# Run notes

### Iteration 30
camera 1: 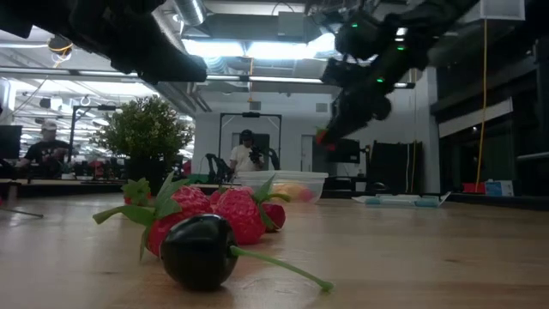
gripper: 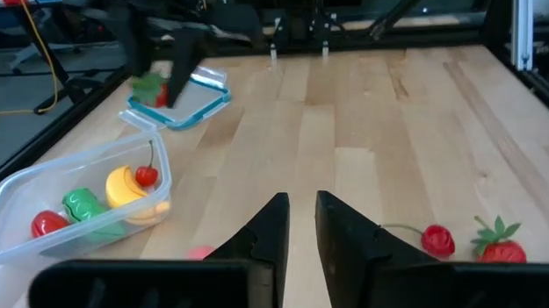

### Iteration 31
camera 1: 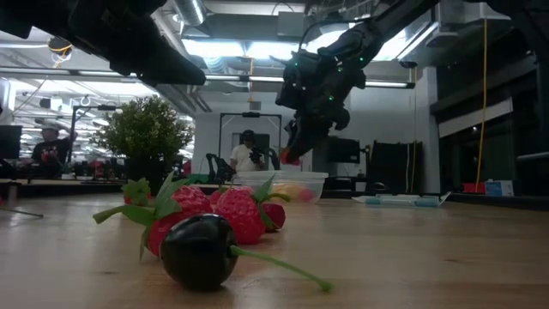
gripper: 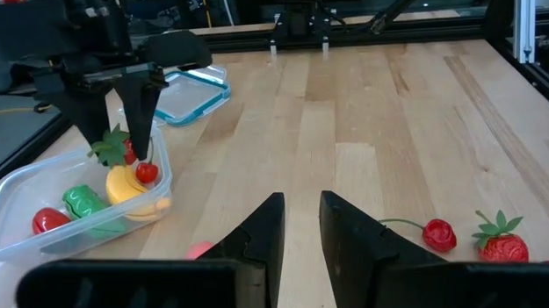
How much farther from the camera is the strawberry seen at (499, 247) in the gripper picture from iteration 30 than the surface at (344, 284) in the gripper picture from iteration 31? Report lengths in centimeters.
13.8 cm
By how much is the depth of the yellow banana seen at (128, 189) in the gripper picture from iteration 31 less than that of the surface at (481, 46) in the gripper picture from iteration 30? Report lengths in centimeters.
24.6 cm
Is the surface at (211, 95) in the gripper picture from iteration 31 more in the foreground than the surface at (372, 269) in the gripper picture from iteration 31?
no
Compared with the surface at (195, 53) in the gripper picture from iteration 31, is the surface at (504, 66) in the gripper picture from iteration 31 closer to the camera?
no
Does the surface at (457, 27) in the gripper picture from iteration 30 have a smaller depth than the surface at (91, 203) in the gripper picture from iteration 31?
no
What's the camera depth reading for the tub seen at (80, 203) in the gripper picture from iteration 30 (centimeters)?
about 29.5 cm
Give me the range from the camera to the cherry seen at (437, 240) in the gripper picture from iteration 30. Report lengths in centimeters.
about 23.7 cm
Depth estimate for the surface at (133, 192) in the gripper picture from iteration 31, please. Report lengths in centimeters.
about 29.2 cm
